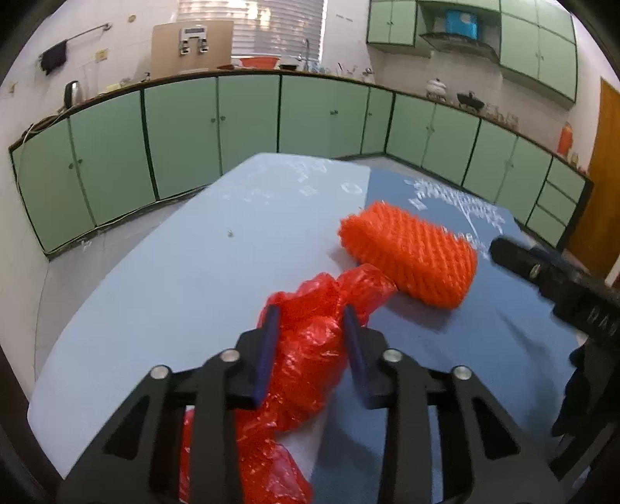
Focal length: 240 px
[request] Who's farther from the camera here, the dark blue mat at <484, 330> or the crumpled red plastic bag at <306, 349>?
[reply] The dark blue mat
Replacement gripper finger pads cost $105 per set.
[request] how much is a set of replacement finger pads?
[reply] $105 per set
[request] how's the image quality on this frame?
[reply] It's a bit soft with wide-angle distortion, but the main objects are easy to make out.
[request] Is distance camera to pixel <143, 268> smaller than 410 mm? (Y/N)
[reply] Y
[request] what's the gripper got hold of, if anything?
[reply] A crumpled red plastic bag is between the gripper's fingers.
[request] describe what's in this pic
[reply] A black gripper is at a crumpled red plastic bag on a blue and pale table, with an orange netted item behind it and green kitchen cabinets around the room.
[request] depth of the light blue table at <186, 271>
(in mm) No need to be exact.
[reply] 198 mm
